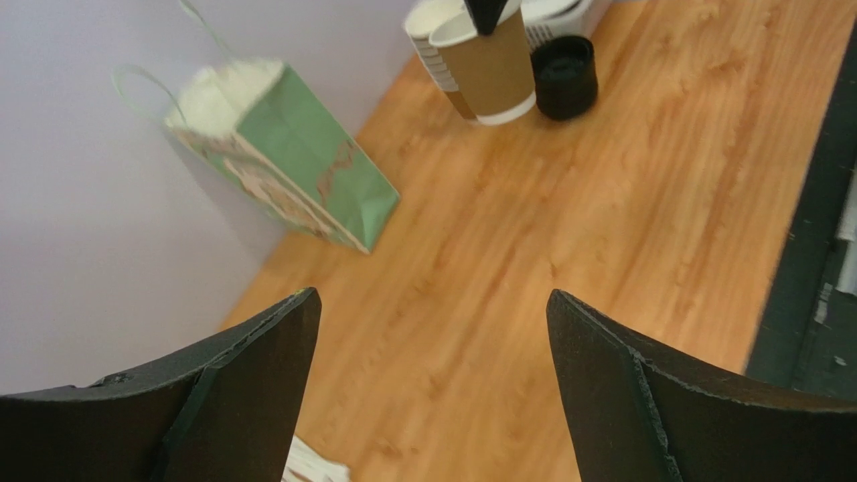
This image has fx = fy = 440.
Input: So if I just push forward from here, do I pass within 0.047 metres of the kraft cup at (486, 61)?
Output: No.
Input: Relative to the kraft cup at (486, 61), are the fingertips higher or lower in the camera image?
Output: The fingertips are lower in the camera image.
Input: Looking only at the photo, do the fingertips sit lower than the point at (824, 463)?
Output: No.
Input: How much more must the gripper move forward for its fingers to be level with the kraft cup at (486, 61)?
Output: About 27.3 centimetres along the axis.
